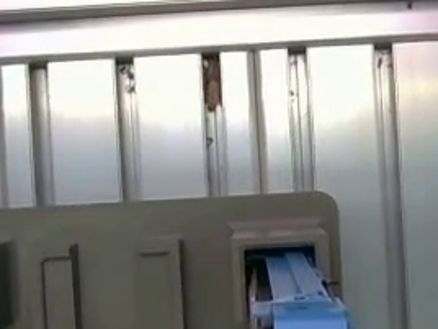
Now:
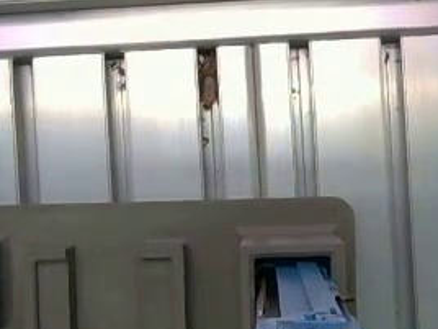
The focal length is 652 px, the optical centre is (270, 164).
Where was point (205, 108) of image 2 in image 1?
[209, 110]
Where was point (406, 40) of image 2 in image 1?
[397, 46]
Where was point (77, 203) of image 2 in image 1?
[89, 199]
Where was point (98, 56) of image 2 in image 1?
[109, 61]
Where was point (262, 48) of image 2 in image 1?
[262, 54]
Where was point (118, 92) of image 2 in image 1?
[127, 95]
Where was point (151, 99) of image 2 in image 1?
[158, 101]
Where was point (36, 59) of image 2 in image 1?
[51, 64]
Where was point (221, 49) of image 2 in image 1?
[224, 55]
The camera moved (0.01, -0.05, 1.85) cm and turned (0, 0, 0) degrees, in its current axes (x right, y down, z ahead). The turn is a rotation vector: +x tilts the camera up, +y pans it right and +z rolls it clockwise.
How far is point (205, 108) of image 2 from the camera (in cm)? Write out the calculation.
Same point in image 1: (209, 110)
Lens distortion: small
Corrected for the turn = (209, 110) rotated by (0, 0, 0) degrees = (209, 110)
Shift in x = 209 - 205 = 4 px, too small to triangulate
Depth: about 28.4 cm
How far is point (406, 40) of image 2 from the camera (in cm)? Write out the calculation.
Same point in image 1: (397, 46)
Lens distortion: small
Corrected for the turn = (397, 46) rotated by (0, 0, 0) degrees = (397, 46)
Shift in x = 397 - 406 = -9 px, too small to triangulate
Depth: about 28.3 cm
